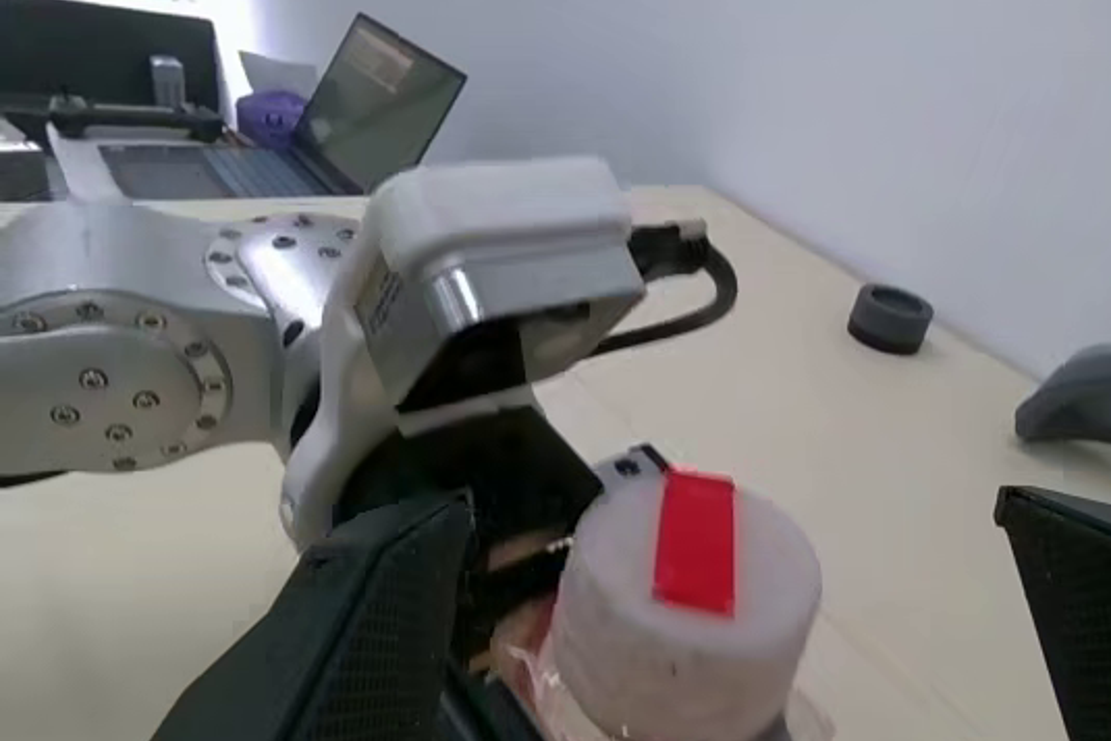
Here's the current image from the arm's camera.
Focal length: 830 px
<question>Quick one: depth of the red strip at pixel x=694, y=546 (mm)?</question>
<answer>113</answer>
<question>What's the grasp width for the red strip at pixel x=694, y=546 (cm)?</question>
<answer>1.1</answer>
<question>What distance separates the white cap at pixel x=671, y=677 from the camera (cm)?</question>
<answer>10.4</answer>
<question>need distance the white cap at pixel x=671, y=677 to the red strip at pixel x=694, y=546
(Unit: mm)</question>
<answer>18</answer>
